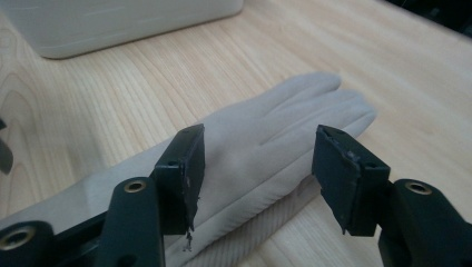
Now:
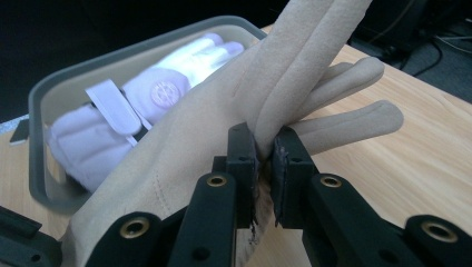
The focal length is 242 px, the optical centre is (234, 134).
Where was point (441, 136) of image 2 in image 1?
[363, 22]
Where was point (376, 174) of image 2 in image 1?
[301, 38]
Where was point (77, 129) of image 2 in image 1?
out of view
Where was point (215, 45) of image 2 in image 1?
out of view
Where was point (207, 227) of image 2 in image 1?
on the gripper
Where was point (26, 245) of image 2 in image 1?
moved
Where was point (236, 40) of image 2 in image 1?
out of view
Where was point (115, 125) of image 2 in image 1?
out of view
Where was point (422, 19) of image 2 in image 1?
out of view
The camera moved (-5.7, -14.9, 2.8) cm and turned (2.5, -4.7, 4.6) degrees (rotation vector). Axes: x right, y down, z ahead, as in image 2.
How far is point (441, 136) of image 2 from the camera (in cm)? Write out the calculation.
In image 1: (363, 22)
Lens distortion: small
Without the rotation = (363, 22) rotated by (-2.5, 4.7, -4.6) degrees = (377, 19)
Parallax in y = 19 - 136 = -117 px
Pixels from centre = 19 - 134 = -115 px
Depth = (focal length * move down - pixels from centre * move ahead) / parallax = (242 * (-14.9) - (-115) * 2.8) / (-117) = (-3605.8 - (-322)) / (-117) = -3283.8 / (-117) = 28.1 cm
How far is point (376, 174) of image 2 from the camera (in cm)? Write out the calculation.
In image 1: (301, 38)
Lens distortion: small
Without the rotation = (301, 38) rotated by (-2.5, 4.7, -4.6) degrees = (314, 42)
Parallax in y = 42 - 174 = -132 px
Pixels from centre = 42 - 134 = -92 px
Depth = (focal length * move down - pixels from centre * move ahead) / parallax = (242 * (-14.9) - (-92) * 2.8) / (-132) = (-3605.8 - (-257.6)) / (-132) = -3348.2 / (-132) = 25.4 cm
